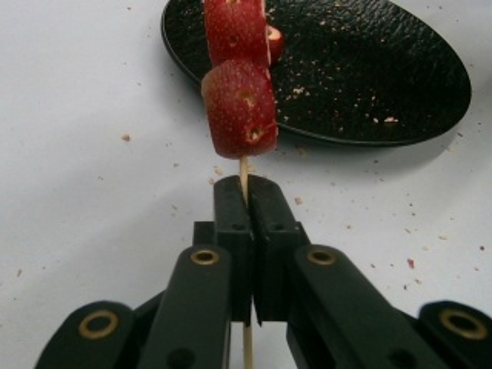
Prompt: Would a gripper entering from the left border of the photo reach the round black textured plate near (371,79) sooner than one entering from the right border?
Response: No.

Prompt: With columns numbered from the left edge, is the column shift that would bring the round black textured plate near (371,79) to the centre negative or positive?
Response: Negative.

